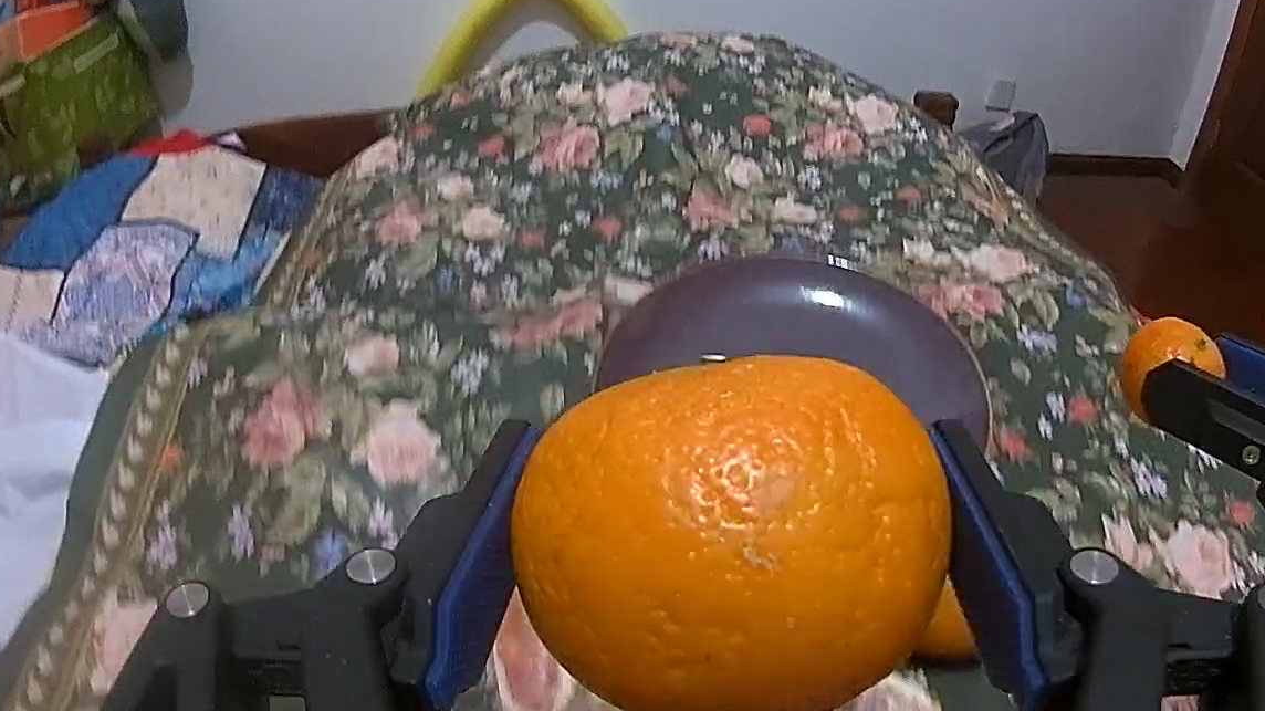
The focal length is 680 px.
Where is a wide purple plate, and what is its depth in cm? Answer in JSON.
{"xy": [743, 304], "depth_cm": 37.4}
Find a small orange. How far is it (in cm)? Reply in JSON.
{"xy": [731, 539], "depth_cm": 7.4}
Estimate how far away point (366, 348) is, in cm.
32.5
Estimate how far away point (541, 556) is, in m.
0.08
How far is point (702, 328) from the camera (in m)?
0.36
